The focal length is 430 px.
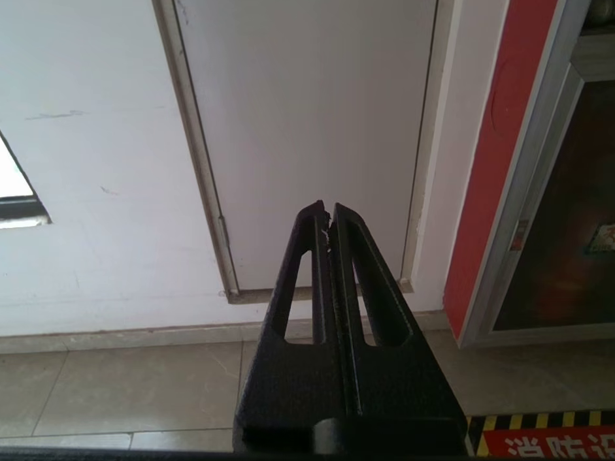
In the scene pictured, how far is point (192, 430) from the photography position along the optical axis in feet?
4.009

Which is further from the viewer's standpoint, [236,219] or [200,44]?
[236,219]

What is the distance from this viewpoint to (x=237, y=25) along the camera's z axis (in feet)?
2.787

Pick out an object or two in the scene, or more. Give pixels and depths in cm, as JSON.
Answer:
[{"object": "tiled floor", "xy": [66, 387], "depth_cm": 135.3}]

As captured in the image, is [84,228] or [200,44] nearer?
[200,44]

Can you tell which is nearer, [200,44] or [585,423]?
[200,44]

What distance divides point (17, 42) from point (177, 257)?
2.069 ft

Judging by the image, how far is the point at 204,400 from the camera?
4.232ft

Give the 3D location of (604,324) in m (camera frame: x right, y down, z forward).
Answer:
(0.806, 0.255, 1.171)

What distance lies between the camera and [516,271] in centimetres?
102.3

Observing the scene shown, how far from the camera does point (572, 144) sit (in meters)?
0.804

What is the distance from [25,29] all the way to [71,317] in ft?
2.995

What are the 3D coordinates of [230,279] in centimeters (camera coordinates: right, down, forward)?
(-23.5, 15.0, 132.0)

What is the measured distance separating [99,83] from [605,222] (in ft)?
3.693

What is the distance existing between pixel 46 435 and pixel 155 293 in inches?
20.84

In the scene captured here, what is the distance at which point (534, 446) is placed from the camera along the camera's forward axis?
1.146 meters

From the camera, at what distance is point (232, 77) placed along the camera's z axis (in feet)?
3.003

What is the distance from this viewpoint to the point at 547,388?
4.159 feet
